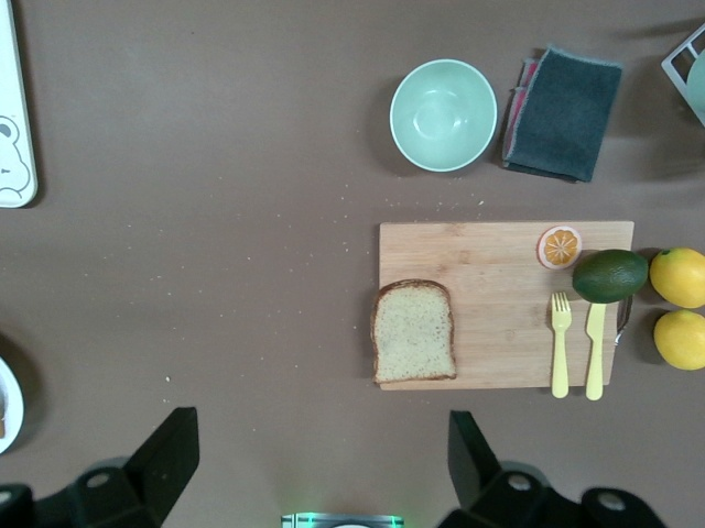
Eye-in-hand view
### Point to the plain tan slice, then give the depth in m.
column 413, row 330, 0.564m

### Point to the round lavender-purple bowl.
not in frame

### Which is closer: the point at column 475, row 435, the point at column 33, row 154?
the point at column 475, row 435

### Depth reading at the point at column 641, row 265?
0.501m

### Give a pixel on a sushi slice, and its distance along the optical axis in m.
not in the image

